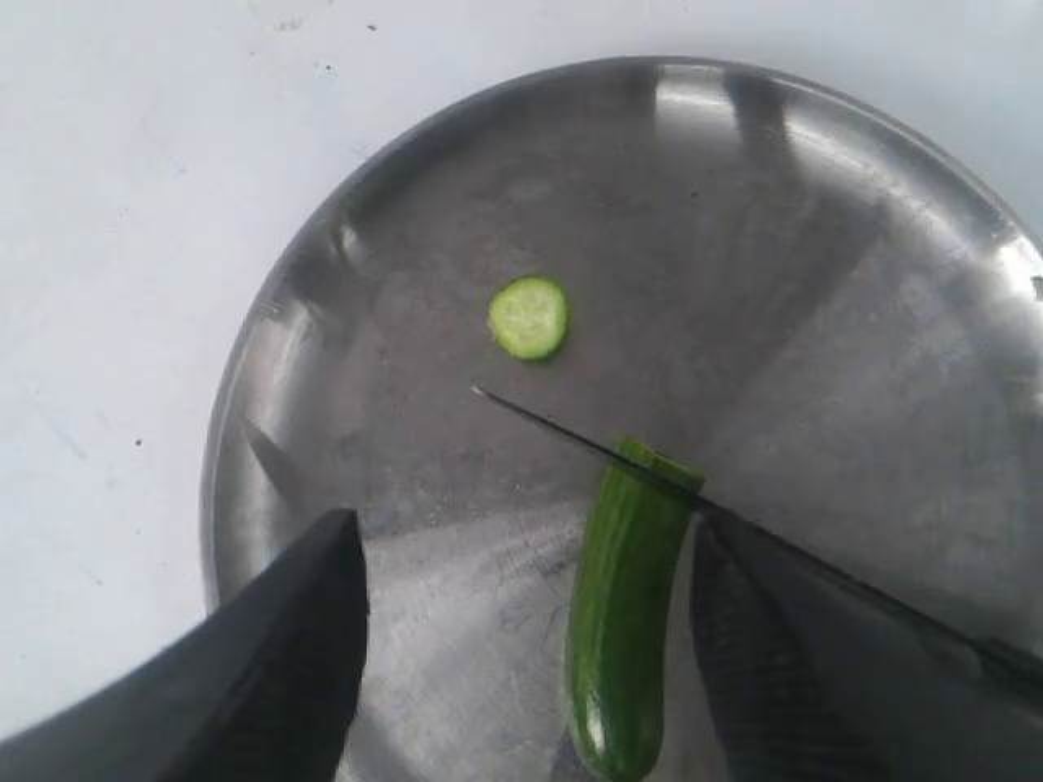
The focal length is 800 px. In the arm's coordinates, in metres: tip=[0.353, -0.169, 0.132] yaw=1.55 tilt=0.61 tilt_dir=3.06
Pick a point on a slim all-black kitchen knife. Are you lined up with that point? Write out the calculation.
Slim all-black kitchen knife: at (554, 427)
Where the gripper would land if lowered vertically: (507, 566)
Error right in the image ≈ 0.013 m
Error up in the image ≈ 0.039 m
Image right, in the arm's axes = (cos(yaw), sin(yaw)) = (cos(1.55), sin(1.55)) = (0.021, 1.000)
Image up, in the arm's axes = (-sin(yaw), cos(yaw)) = (-1.000, 0.021)
Move = error right · image right + error up · image up = 0.013 · (0.021, 1.000) + 0.039 · (-1.000, 0.021) = (-0.039, 0.014) m
Target = tip + move = (0.353, -0.169) + (-0.039, 0.014) = (0.314, -0.155) m
Length of the move = √((-0.039)² + 0.014²) = 0.041 m
Lined up (within 0.02 m)? 0.041 ≥ 0.02, so no
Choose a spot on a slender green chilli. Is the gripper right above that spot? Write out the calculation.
Slender green chilli: at (623, 637)
Where the gripper would land if lowered vertically: (507, 566)
Error right in the image ≈ 0.027 m
Error up in the image ≈ -0.016 m
Image right, in the arm's axes = (cos(yaw), sin(yaw)) = (cos(1.55), sin(1.55)) = (0.021, 1.000)
Image up, in the arm's axes = (-sin(yaw), cos(yaw)) = (-1.000, 0.021)
Move = error right · image right + error up · image up = 0.027 · (0.021, 1.000) + (-0.016) · (-1.000, 0.021) = (0.017, 0.027) m
Target = tip + move = (0.353, -0.169) + (0.017, 0.027) = (0.370, -0.142) m
Length of the move = √(0.017² + 0.027²) = 0.032 m
Lined up (within 0.02 m)? 0.032 ≥ 0.02, so no
